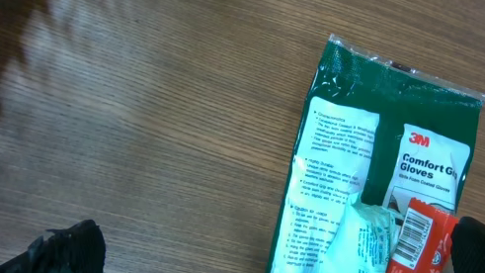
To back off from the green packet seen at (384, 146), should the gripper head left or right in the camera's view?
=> Left
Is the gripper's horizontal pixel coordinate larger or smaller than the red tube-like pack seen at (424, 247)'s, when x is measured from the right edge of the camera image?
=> Larger
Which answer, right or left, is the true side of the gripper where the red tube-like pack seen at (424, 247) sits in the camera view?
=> Right
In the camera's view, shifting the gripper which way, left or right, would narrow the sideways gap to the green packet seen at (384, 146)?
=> Right
